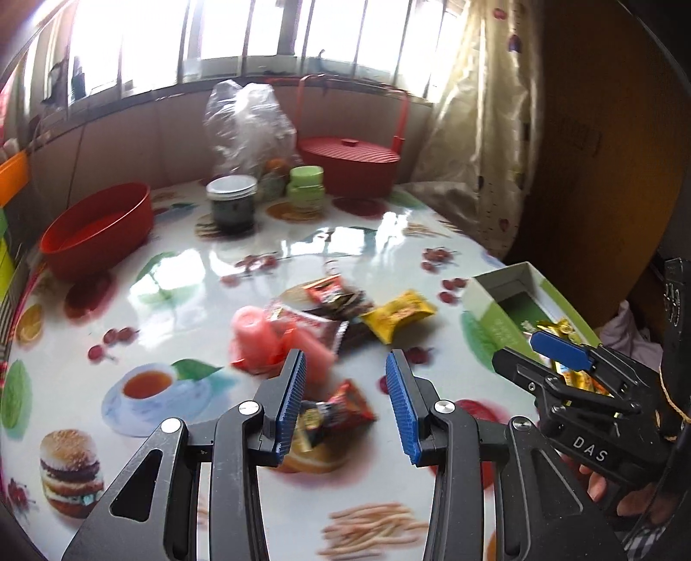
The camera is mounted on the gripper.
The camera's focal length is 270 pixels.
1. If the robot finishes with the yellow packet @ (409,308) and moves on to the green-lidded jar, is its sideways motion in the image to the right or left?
left
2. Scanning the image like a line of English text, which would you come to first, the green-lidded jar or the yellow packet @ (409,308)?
the green-lidded jar
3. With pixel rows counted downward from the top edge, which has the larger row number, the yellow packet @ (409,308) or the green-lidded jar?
the yellow packet
